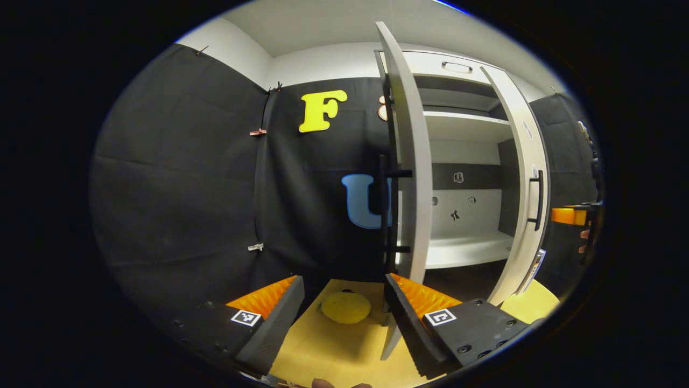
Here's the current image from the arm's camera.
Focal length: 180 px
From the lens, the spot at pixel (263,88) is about 85.1cm away.
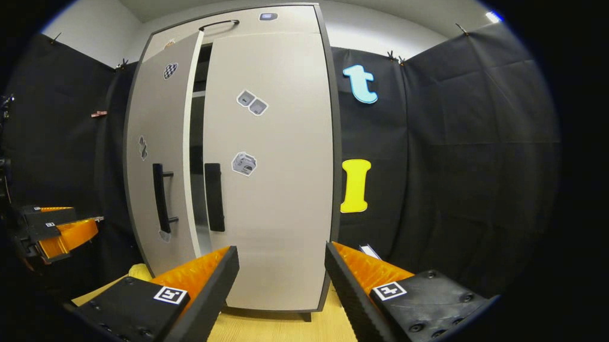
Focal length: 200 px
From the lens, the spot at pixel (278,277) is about 36.8cm away.
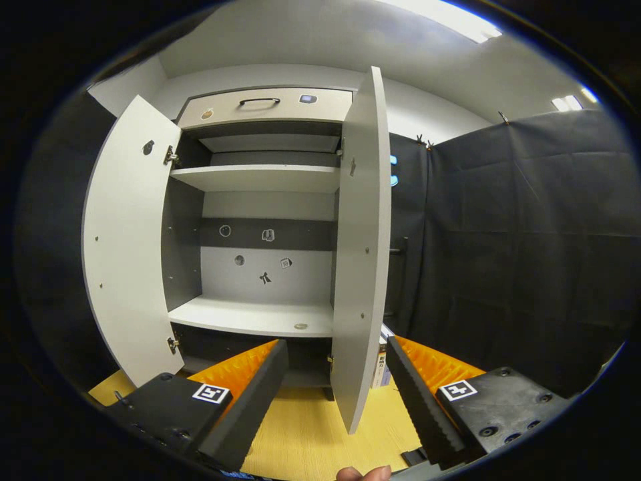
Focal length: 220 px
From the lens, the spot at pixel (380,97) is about 24.0cm away.
